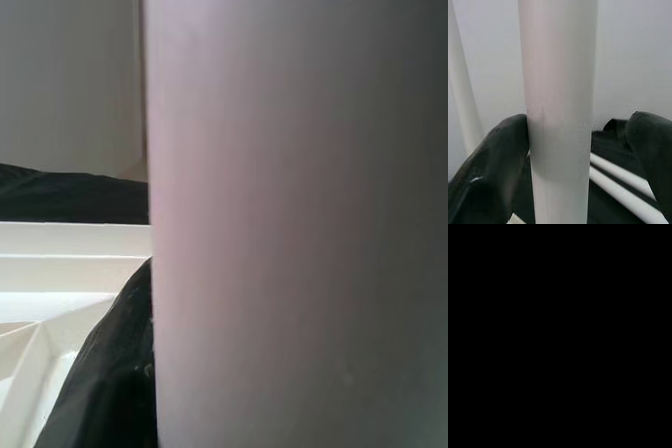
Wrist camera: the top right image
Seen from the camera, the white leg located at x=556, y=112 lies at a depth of 8.1 centimeters.
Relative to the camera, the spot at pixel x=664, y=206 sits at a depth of 6.8 centimeters.
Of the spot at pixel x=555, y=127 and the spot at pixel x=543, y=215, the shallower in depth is the spot at pixel x=555, y=127.
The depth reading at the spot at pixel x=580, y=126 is 8.7 centimeters.
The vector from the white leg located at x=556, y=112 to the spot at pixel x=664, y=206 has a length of 5.4 centimeters.
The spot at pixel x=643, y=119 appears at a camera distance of 8.7 centimeters.
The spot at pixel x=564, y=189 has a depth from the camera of 9.3 centimeters.
